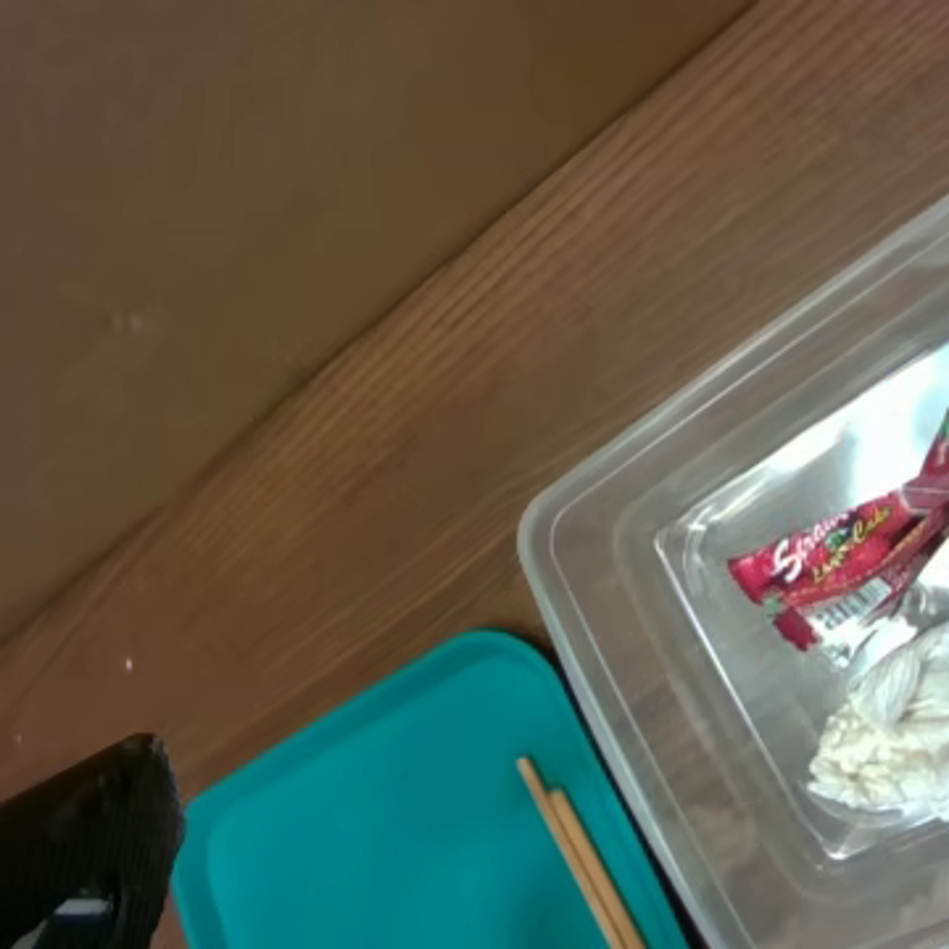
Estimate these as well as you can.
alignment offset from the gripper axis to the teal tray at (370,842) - 5 inches left / 12 inches down
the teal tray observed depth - 18 inches
